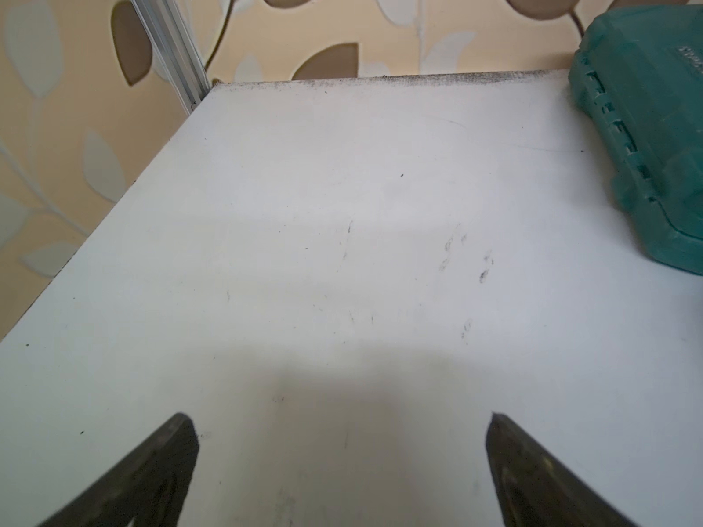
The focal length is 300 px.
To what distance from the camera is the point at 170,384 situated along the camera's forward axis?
0.544 feet

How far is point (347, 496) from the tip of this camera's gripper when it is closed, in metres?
0.058

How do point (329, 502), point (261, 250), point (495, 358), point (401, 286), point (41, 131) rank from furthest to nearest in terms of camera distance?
point (41, 131) > point (261, 250) > point (401, 286) > point (495, 358) > point (329, 502)

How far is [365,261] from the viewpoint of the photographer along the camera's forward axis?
0.204m

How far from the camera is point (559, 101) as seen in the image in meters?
0.299

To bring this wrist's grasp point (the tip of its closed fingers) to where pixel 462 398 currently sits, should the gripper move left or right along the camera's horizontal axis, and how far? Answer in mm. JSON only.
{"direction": "right", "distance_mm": 59}

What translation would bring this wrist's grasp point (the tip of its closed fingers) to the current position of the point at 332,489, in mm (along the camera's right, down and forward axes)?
(-5, 45, 37)

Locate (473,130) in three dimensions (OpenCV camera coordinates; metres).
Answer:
(0.115, -0.118, 0.283)

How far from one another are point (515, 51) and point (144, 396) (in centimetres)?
47.6

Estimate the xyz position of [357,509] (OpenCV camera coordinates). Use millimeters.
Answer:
(2, 100, 128)

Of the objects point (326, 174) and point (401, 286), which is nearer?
point (401, 286)

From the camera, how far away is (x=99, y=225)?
0.823ft

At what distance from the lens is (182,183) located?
278 mm

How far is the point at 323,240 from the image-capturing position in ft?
0.717

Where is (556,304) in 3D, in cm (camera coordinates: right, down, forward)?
(11.8, 2.2, 17.4)

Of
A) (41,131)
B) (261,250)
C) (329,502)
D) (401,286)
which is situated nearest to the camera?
(329,502)

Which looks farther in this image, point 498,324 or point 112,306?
point 112,306

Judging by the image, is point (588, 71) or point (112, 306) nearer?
point (112, 306)

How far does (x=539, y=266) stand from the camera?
0.189 m

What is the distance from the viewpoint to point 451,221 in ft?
0.716

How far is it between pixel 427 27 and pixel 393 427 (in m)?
0.397

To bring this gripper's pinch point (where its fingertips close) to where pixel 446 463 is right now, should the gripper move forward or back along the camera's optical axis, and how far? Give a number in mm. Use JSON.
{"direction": "forward", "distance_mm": 40}

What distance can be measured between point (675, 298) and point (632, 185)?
69mm

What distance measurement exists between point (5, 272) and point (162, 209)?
0.438 feet

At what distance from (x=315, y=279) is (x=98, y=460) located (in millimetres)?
145

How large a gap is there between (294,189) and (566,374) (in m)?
0.222

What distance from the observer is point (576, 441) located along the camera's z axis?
5.34 inches
